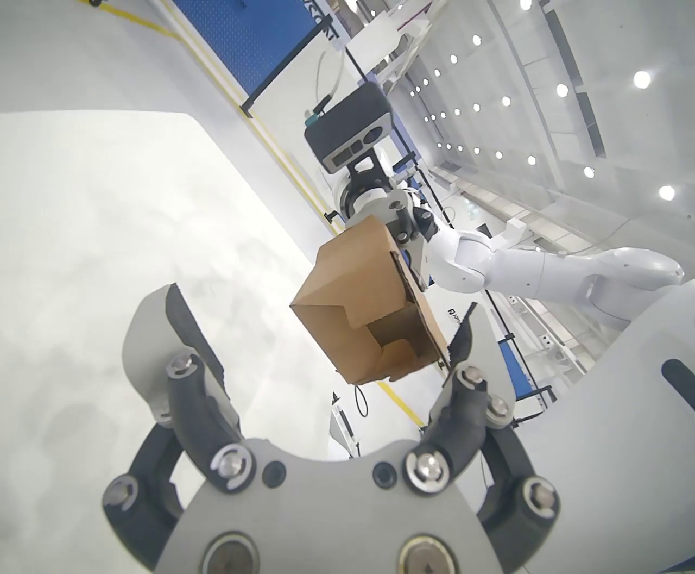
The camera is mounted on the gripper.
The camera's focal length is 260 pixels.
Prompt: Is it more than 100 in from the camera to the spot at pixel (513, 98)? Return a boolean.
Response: True

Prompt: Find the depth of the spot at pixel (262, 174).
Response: I'd estimate 227.9 cm.

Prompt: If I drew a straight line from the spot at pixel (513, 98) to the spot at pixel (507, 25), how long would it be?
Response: They're about 106.7 cm apart.

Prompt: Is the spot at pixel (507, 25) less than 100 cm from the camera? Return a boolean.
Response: False

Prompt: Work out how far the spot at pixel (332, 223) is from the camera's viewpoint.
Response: 323.8 cm, roughly.

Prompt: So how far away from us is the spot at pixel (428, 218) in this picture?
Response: It's 22.9 cm away.

